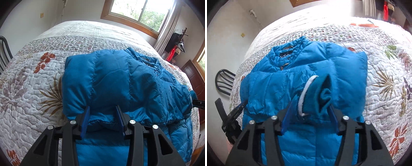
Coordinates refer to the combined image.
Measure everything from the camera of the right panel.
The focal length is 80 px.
What's the depth to the collar label at x=285, y=54 (inches)?
About 11.4 inches
What's the depth to the knit cuff at x=319, y=94 (inches)?
About 4.5 inches
What's the depth to the point at x=314, y=150 (inches)?
About 4.9 inches
What's the depth to the point at x=364, y=28 (inches)?
About 10.0 inches
What's the depth to the point at x=272, y=30 (inches)?
About 22.1 inches
What's the depth to the point at x=355, y=109 (inches)?
About 4.9 inches
How much distance separates the camera from the point at x=292, y=38 (inches)?
About 13.2 inches
